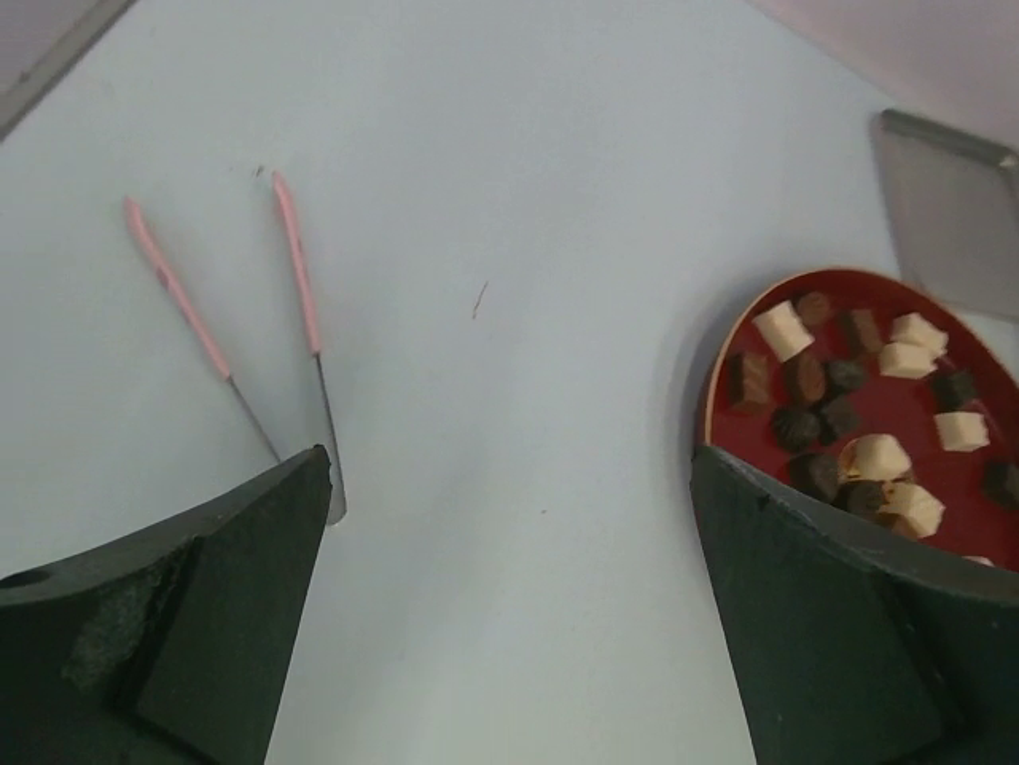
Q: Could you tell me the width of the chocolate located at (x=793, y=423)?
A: Probably around 1.1 inches.
